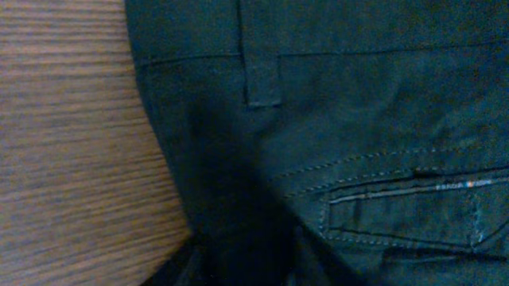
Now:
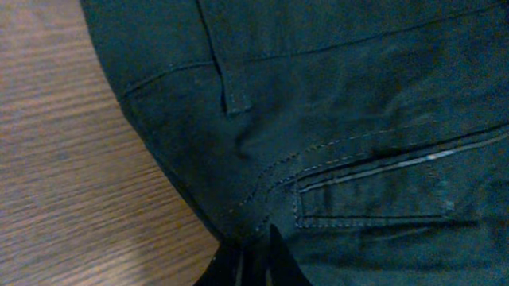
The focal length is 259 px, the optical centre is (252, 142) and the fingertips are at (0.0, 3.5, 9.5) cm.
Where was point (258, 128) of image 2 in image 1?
[284, 126]
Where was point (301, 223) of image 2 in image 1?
[325, 234]
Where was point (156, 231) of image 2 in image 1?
[158, 228]
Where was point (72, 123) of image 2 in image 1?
[78, 84]
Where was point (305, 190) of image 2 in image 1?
[335, 201]
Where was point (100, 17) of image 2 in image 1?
out of view
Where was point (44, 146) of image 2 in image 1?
[38, 107]
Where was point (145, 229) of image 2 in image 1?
[145, 224]
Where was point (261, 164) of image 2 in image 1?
[284, 166]
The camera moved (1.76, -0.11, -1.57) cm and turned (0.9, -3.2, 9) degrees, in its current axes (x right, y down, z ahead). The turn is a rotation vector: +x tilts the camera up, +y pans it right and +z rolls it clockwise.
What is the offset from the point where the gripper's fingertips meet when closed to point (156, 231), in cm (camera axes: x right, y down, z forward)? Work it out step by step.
In image 1: (158, 228)
Lens distortion: small
Corrected for the turn = (158, 228) rotated by (-0.9, 3.2, -9) degrees = (188, 243)
Shift in x = 188 - 156 = 32 px
Pixels from centre = 188 - 252 = -64 px
Depth = (focal length · move right - pixels from centre · move ahead) / shift = (259 · 1.76 - (-64) · (-1.57)) / 32 = (455.84 - 100.48) / 32 = 355.36 / 32 = 11.1 cm
Right of the camera = (x - centre x) · depth / focal length = (156 - 252) · 11.1 / 259 = -4.1 cm
Down from the camera = (y - centre y) · depth / focal length = (231 - 142) · 11.1 / 259 = 3.8 cm
Offset = (right, down, depth) - fingertips = (-4.1, 3.8, 11.1) - (0.0, 3.5, 9.5) = (-4.1, 0.3, 1.6) cm
If I closed now, would that point be between the fingertips? maybe
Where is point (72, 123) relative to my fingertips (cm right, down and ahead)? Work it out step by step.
In image 1: (78, 84)
Lens distortion: small
Corrected for the turn = (78, 84) rotated by (-0.9, 3.2, -9) degrees = (92, 116)
Shift in x = 92 - 72 = 20 px
Pixels from centre = 92 - 252 = -160 px
Depth = (focal length · move right - pixels from centre · move ahead) / shift = (259 · 1.76 - (-160) · (-1.57)) / 20 = (455.84 - 251.2) / 20 = 204.64 / 20 = 10.2 cm
Right of the camera = (x - centre x) · depth / focal length = (72 - 252) · 10.2 / 259 = -7.1 cm
Down from the camera = (y - centre y) · depth / focal length = (123 - 142) · 10.2 / 259 = -0.7 cm
Offset = (right, down, depth) - fingertips = (-7.1, -0.7, 10.2) - (0.0, 3.5, 9.5) = (-7.1, -4.2, 0.7) cm
If I closed now, would that point be between the fingertips? no
